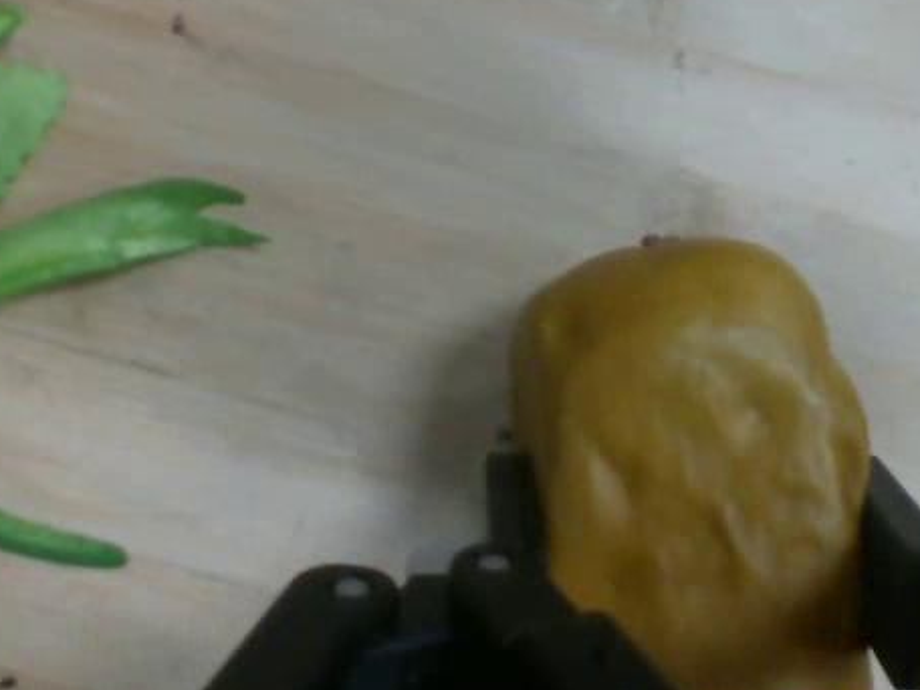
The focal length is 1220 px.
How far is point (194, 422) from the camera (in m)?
0.219
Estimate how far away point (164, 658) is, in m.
0.214
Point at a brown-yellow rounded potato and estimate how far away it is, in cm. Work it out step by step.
Location: (691, 420)
Edge pixels: (538, 474), (869, 472)
Span in pixels = √((869 − 538)² + (474 − 472)²) = 331 px
Physical span ≈ 4.3 cm
Depth = focal length × physical span ÷ span in pixels = 1220 × 4.3 ÷ 331 = 15.8 cm
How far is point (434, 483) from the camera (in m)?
0.221
